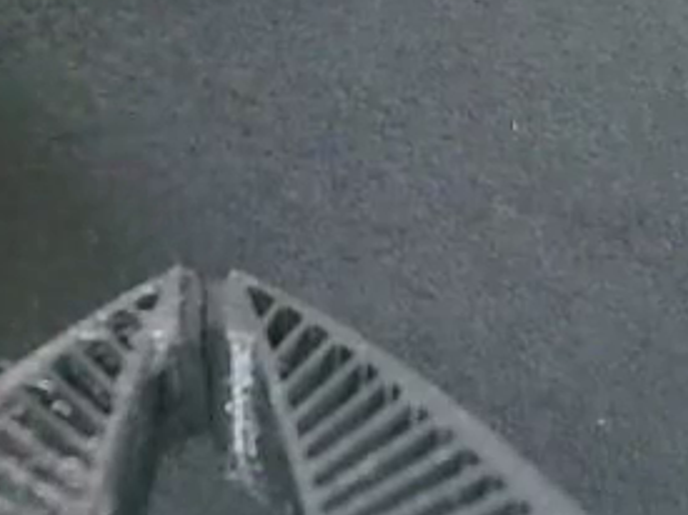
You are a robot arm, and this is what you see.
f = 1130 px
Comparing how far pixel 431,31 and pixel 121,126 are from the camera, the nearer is pixel 121,126.
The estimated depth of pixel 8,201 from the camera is 204 mm.
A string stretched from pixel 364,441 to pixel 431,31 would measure 165 mm.
